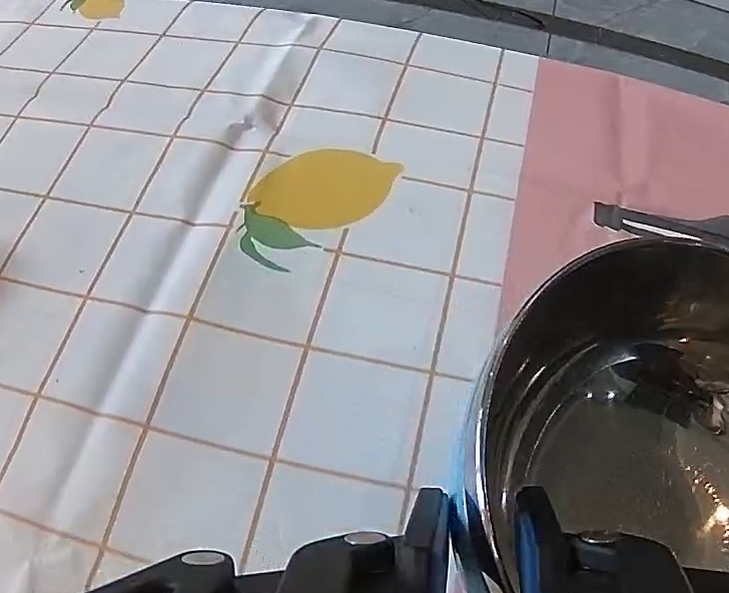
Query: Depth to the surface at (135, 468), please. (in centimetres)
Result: ~25.4 cm.
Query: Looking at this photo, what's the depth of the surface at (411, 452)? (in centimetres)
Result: ~26.1 cm.
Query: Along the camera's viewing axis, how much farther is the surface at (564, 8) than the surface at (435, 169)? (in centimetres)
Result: ~80.6 cm.
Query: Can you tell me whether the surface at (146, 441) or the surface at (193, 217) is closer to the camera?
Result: The surface at (146, 441).
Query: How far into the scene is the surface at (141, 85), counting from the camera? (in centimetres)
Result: ~37.8 cm.
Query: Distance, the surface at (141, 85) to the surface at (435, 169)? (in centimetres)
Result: ~16.5 cm.
